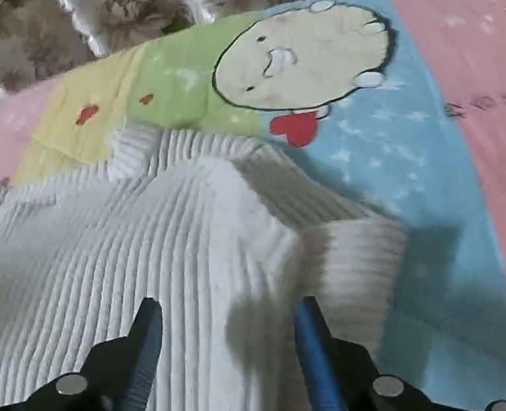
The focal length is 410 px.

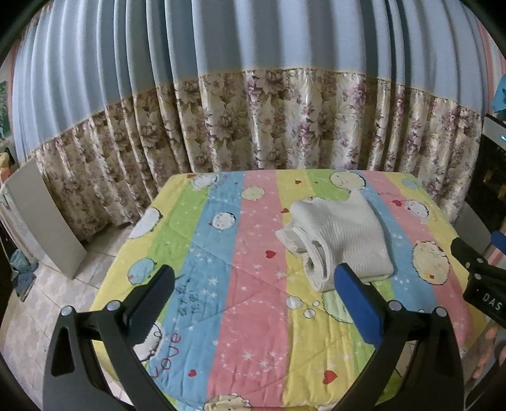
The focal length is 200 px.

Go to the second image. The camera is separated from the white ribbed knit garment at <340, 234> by 0.338 metres.
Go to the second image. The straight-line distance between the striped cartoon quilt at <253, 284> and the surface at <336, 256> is 0.165 metres.
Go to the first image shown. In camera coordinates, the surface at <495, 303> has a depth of 0.148 metres.
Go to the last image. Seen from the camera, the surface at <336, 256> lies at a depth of 0.306 metres.
